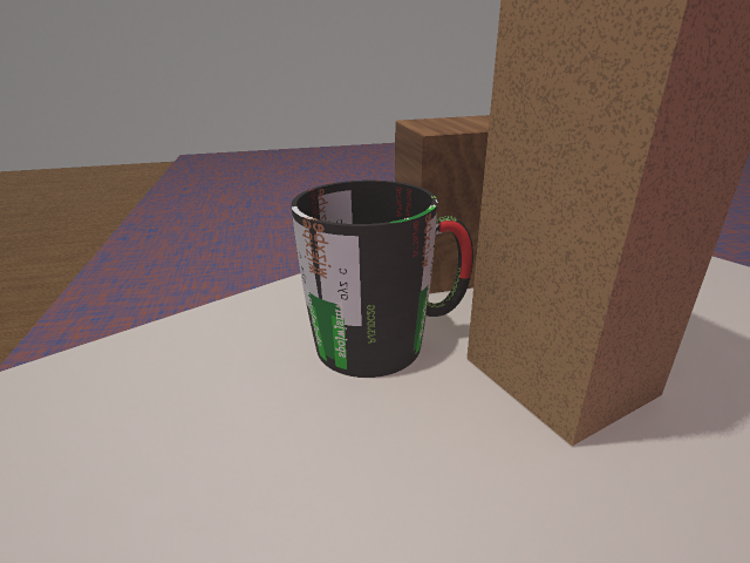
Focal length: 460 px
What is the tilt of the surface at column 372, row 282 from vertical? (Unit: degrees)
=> 3
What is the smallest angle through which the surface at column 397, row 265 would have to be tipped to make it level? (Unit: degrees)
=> 88
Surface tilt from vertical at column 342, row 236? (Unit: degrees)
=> 1
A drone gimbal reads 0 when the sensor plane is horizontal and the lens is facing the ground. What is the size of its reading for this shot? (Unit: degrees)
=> 62
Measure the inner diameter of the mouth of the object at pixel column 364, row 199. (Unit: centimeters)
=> 8
